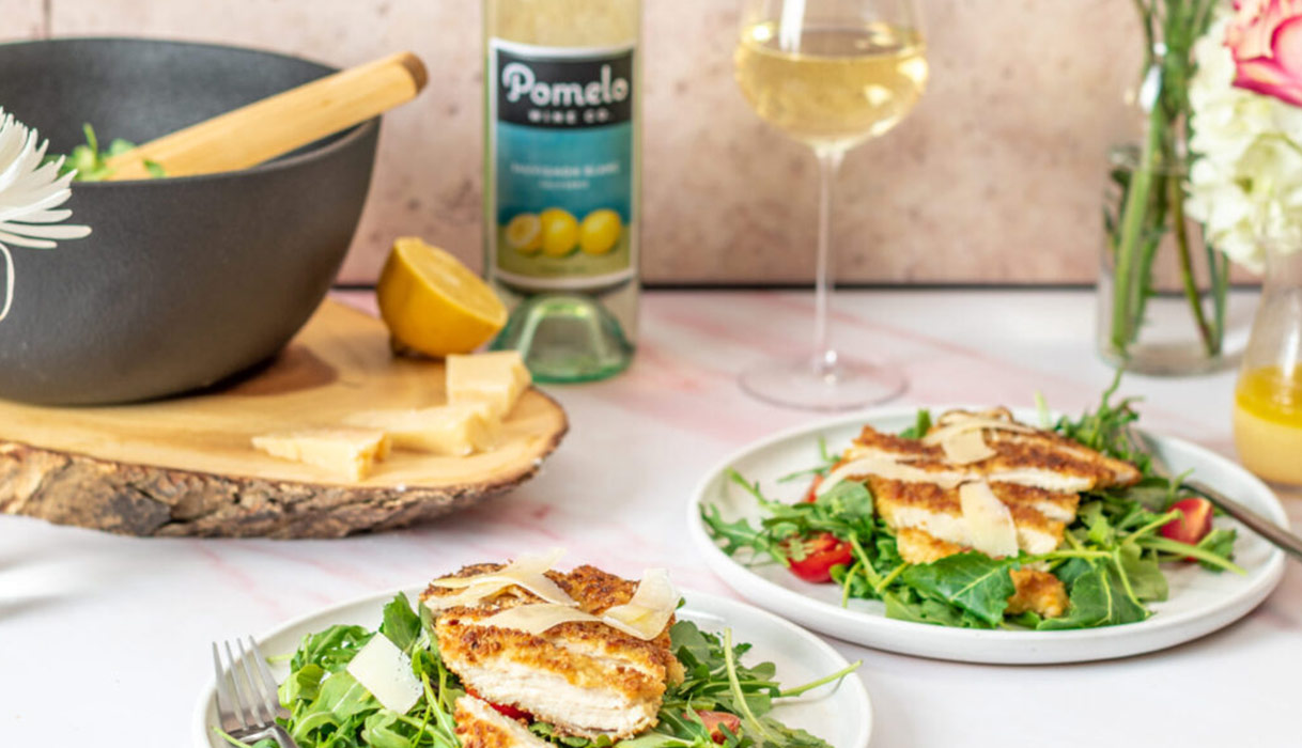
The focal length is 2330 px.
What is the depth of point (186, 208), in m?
1.057
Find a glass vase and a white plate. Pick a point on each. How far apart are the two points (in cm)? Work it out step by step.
Glass vase: at (1159, 274), depth ~ 130.6 cm
White plate: at (1001, 648), depth ~ 95.6 cm
Gap across the image ~ 22.0 cm
Depth gap = 130.6 - 95.6 = 35.0 cm
Total distance = sqrt(gap across the image**2 + depth gap**2) = sqrt(22.0**2 + 35.0**2) = 41.3 cm
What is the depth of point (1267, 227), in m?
1.158
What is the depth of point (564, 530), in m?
1.102
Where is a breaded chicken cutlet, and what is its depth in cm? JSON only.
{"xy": [991, 464], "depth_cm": 105.1}
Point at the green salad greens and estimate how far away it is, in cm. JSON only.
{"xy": [986, 581], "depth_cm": 96.6}
